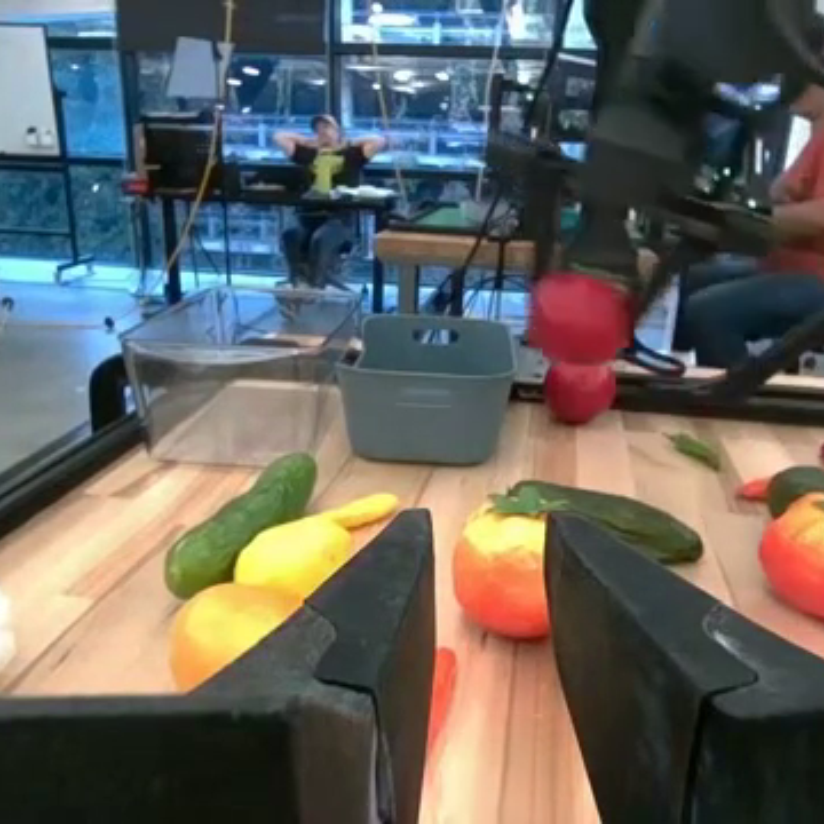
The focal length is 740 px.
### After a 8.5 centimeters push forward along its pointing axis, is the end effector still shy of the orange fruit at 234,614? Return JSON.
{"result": true}

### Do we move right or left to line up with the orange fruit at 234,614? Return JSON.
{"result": "left"}

